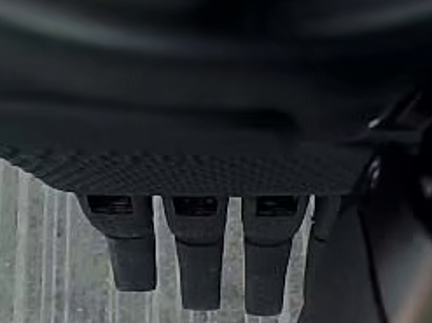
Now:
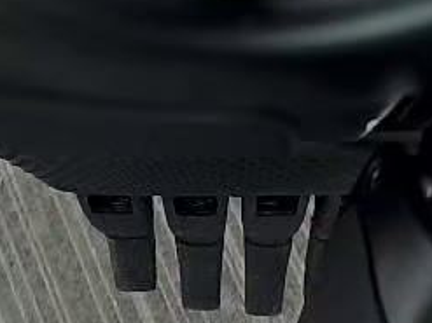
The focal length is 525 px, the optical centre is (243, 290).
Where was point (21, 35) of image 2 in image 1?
on the gripper
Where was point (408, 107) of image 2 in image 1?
on the gripper
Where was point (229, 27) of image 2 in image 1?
on the gripper
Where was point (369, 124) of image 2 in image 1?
on the gripper
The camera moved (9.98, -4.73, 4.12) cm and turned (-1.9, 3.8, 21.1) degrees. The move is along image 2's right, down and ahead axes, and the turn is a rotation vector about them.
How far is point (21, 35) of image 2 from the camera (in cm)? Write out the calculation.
Same point in image 1: it moves with the camera, so can't triangulate
Depth by eye ≈ 4.9 cm
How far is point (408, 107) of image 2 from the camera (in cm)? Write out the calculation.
Same point in image 1: it moves with the camera, so can't triangulate
Depth by eye ≈ 5.5 cm
